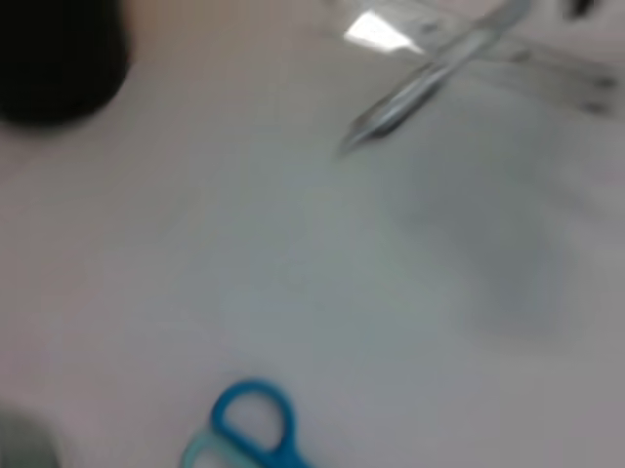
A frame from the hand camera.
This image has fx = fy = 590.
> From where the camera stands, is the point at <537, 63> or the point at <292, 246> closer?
the point at <292, 246>
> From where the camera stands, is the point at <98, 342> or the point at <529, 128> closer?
the point at <98, 342>
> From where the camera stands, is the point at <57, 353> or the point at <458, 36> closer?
the point at <57, 353>
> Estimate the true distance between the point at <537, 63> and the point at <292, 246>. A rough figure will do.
165 millimeters
